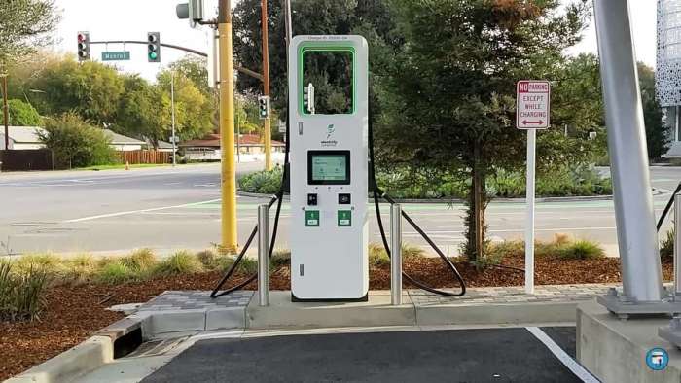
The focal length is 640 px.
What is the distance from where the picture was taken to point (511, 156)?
7.92 metres

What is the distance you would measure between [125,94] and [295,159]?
3000 inches

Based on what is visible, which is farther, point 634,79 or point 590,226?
point 590,226

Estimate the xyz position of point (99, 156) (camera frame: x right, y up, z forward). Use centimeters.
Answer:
(-2130, 306, 5662)

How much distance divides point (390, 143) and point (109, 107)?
244ft

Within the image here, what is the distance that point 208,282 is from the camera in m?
7.86

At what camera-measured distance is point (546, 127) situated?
21.9 feet

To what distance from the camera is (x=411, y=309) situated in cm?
635

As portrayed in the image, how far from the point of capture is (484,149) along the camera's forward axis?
7.75 meters

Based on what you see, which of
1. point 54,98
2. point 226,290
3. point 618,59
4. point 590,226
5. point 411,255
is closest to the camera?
point 618,59

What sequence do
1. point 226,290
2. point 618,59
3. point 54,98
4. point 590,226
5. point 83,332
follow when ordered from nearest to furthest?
1. point 618,59
2. point 83,332
3. point 226,290
4. point 590,226
5. point 54,98

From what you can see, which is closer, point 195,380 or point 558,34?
point 195,380

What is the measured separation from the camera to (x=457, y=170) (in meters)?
7.89

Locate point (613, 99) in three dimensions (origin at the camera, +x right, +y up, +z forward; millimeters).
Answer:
(1927, 649, 4520)

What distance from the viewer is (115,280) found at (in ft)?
25.9

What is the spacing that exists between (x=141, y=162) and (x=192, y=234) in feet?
192

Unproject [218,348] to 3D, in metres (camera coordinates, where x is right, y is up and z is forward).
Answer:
(-1.07, -1.37, 5.59)

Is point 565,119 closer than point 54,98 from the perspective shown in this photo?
Yes

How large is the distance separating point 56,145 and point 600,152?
53.0m

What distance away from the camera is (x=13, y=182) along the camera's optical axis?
35.8 m

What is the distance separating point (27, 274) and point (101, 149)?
52722 millimetres

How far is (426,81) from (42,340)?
4901 millimetres

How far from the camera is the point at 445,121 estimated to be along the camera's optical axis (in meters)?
7.54
